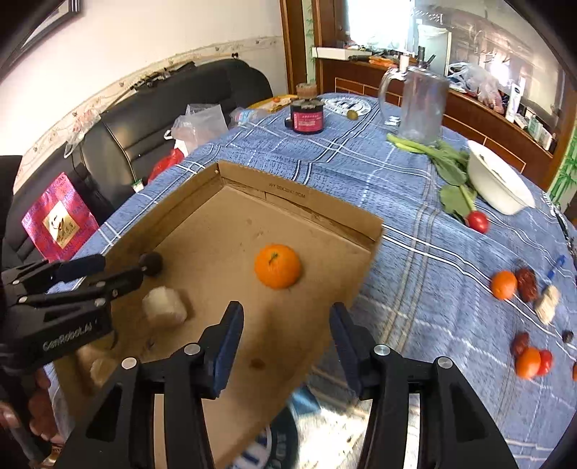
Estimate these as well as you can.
camera to the spot at pixel 133,163 distance pls
Tell me briefly.
77.0 centimeters.
camera to the spot at pixel 138,325 distance pls
Tell me briefly.
16.2 centimeters.
camera to the spot at pixel 365,152 distance pls
Tell me briefly.
30.4 centimeters.
camera to the spot at pixel 303,403 distance pls
Tell me briefly.
12.6 centimeters.
